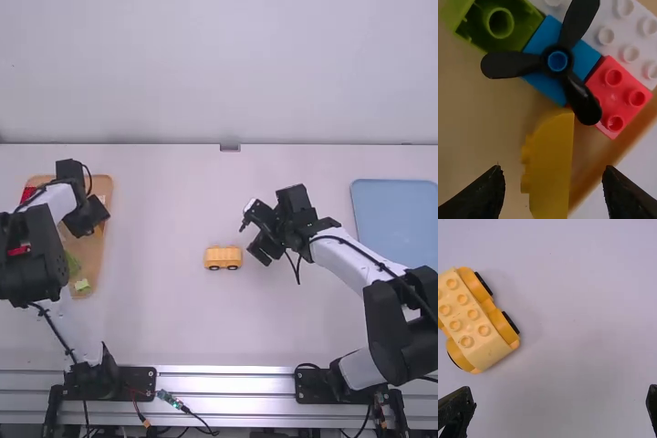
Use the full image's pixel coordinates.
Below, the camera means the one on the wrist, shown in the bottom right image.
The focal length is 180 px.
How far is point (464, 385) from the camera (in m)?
0.173
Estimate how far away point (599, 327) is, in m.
0.196
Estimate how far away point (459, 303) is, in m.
0.141
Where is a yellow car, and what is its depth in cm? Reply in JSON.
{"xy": [467, 319], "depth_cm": 14.3}
